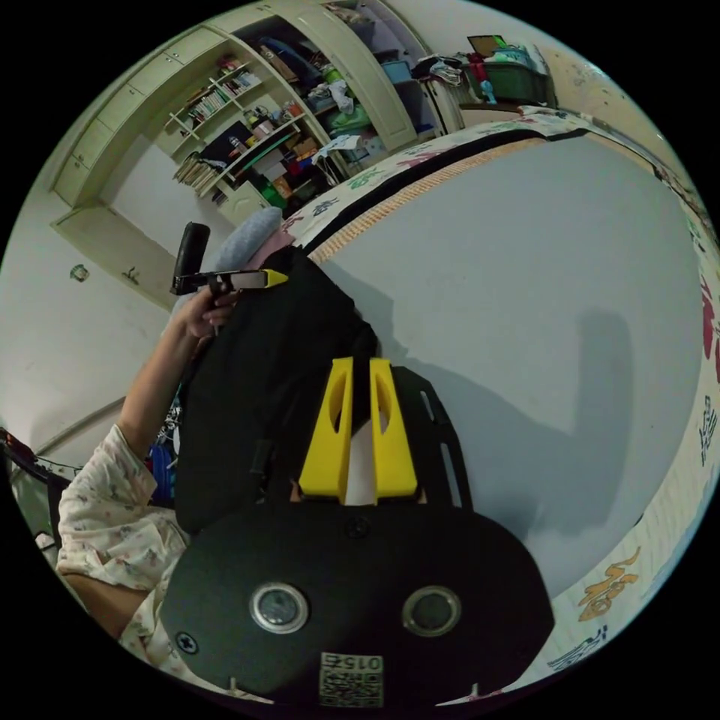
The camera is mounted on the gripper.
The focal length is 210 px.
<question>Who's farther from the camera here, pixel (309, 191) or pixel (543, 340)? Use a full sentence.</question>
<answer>For pixel (309, 191) versus pixel (543, 340), the deeper object is pixel (309, 191).</answer>
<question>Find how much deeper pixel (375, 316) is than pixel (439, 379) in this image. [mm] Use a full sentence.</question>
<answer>From the viewpoint, pixel (375, 316) is farther than pixel (439, 379) by approximately 64 mm.</answer>
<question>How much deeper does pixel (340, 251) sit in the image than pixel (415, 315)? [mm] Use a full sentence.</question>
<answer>How much farther pixel (340, 251) is than pixel (415, 315) from the camera: 125 mm.</answer>
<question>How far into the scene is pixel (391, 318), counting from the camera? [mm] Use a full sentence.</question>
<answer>Seen from the camera, pixel (391, 318) lies at a depth of 242 mm.</answer>
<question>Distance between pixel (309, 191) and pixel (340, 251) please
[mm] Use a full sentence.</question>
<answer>The estimated distance from pixel (340, 251) to pixel (309, 191) is 3053 mm.</answer>
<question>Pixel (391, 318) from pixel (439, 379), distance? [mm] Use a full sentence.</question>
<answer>The straight-line distance between pixel (391, 318) and pixel (439, 379) is 94 mm.</answer>
